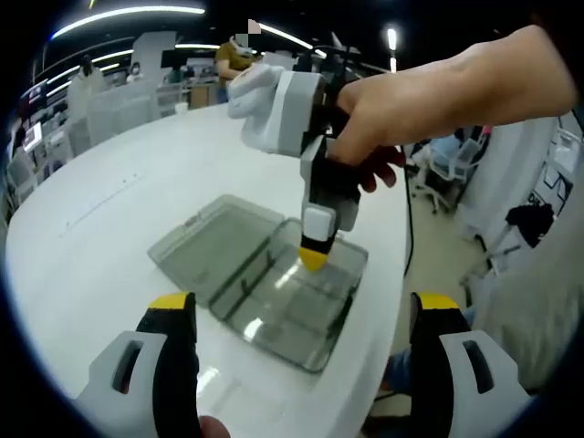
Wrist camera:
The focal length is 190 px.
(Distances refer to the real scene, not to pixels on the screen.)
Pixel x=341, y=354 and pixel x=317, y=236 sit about 6 in from each other.
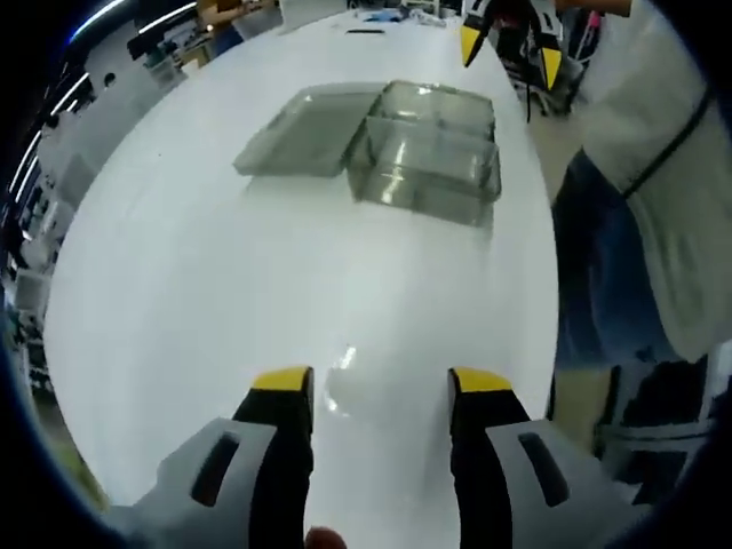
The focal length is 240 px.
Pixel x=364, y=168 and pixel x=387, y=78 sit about 11 in from each other.
